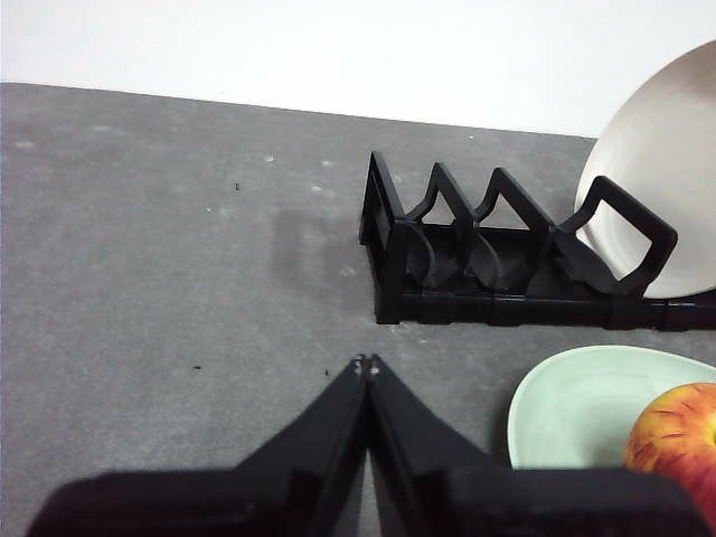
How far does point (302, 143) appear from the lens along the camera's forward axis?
61.5 centimetres

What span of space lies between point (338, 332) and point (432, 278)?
7.7cm

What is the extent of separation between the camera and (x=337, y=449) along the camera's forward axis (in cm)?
8.5

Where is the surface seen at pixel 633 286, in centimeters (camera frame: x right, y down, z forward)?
(19.2, 1.3, 36.7)

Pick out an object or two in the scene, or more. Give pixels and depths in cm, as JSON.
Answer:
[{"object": "apple", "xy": [677, 443], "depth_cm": 20.6}]

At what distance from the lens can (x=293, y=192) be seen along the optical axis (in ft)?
1.637

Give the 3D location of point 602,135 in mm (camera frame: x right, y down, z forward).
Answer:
(211, -120, 457)

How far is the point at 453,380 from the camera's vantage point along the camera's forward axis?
31.0 cm

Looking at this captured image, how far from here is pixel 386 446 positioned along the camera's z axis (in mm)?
93

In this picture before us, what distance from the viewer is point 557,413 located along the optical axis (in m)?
0.286

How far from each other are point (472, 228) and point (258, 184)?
0.257 meters

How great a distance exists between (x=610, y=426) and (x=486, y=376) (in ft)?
0.239

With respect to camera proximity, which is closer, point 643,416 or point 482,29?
point 643,416

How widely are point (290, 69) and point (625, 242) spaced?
49.5 cm

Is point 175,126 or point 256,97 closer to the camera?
point 175,126

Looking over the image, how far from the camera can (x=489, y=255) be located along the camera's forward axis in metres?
0.388

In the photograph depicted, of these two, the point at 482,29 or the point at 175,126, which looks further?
the point at 482,29

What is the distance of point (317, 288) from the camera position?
14.61 inches
